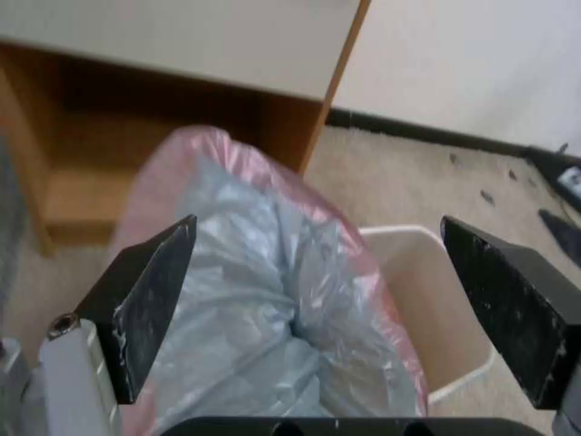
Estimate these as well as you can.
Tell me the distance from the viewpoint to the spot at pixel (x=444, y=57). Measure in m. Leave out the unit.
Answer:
0.951
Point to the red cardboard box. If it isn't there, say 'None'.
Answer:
None
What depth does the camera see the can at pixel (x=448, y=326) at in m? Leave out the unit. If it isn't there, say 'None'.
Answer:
0.362
